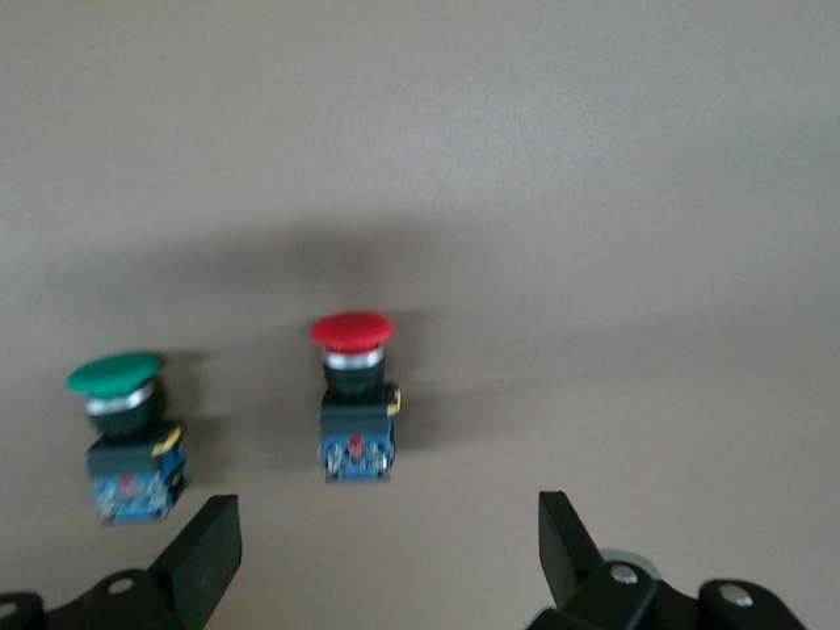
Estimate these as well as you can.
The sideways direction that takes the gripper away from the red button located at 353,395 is right.
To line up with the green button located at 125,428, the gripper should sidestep left.
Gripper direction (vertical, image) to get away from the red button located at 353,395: down.
